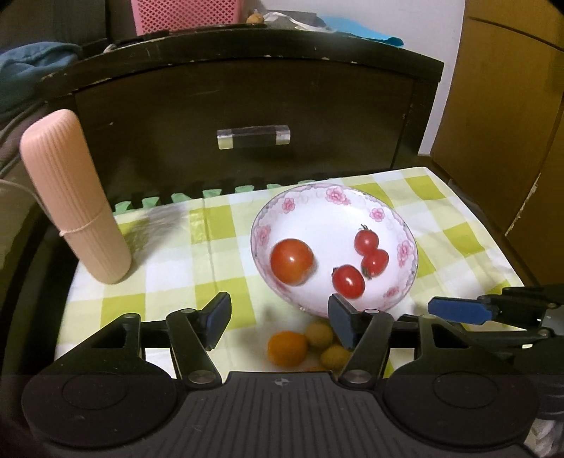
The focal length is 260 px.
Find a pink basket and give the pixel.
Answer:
[183, 14]

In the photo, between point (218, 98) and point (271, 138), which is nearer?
point (218, 98)

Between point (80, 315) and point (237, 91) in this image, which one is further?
point (237, 91)

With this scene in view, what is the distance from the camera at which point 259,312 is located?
0.24 metres

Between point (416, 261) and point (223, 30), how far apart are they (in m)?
0.32

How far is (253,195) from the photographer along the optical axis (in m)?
0.35

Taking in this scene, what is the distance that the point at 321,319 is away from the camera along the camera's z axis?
0.24 meters

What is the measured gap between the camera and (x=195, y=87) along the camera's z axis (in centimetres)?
24.9

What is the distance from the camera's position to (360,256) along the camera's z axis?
284 mm

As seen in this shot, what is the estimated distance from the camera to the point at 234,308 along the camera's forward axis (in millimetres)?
244

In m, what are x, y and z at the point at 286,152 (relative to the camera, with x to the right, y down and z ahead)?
(0.008, -0.113, 0.338)

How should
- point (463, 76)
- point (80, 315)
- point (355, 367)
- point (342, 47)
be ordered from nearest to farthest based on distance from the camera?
1. point (355, 367)
2. point (80, 315)
3. point (342, 47)
4. point (463, 76)

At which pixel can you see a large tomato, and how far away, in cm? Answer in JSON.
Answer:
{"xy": [291, 260], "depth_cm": 24.7}

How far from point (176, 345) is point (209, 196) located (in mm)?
291

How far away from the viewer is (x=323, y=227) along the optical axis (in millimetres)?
308

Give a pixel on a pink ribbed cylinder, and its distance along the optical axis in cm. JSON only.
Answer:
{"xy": [72, 197], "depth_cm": 15.8}

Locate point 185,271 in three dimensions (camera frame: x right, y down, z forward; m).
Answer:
(-0.102, 0.035, 0.268)

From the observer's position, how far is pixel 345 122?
32.0cm

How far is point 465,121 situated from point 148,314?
3.143 feet

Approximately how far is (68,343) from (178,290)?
0.14 metres
